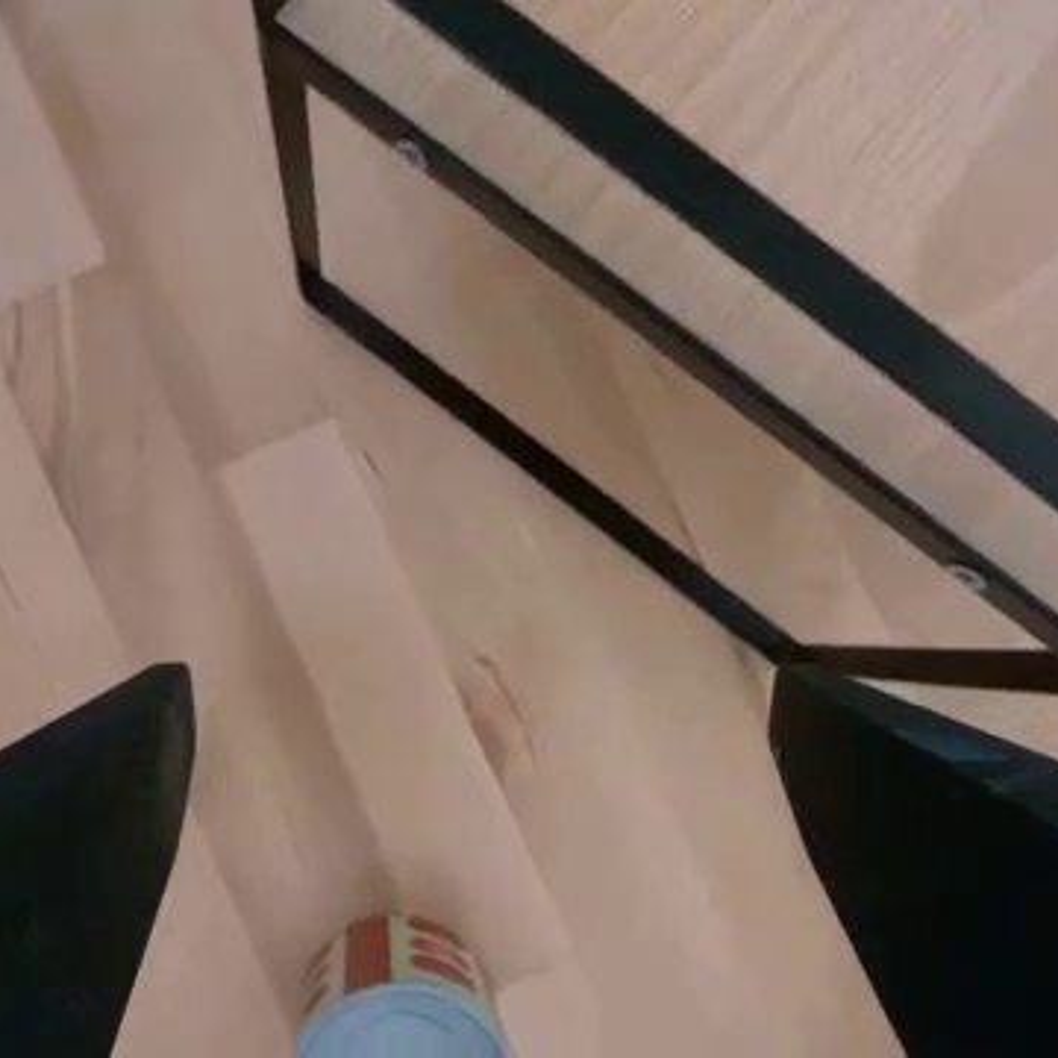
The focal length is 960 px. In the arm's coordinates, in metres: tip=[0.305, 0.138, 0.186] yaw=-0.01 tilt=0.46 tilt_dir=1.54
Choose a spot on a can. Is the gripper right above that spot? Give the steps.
Can: at (398, 994)
Going straight down, the gripper lands at: (434, 651)
Error right in the image ≈ -0.011 m
Error up in the image ≈ -0.087 m
Image right, in the arm's axes = (cos(yaw), sin(yaw)) = (cos(-0.01), sin(-0.01)) = (1.000, -0.010)
Image up, in the arm's axes = (-sin(yaw), cos(yaw)) = (0.010, 1.000)
Move = error right * image right + error up * image up = -0.011 * (1.000, -0.010) + (-0.087) * (0.010, 1.000) = (-0.012, -0.087) m
New position = tip + move = (0.305, 0.138) + (-0.012, -0.087) = (0.293, 0.051) m
Length of the move = sqrt((-0.012)^2 + (-0.087)^2) = 0.088 m
Lined up (within 0.02 m)? 0.088 >= 0.02, so no
